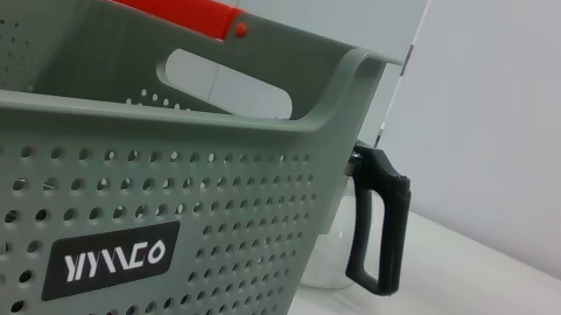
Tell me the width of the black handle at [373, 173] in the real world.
approximately 1.5 inches
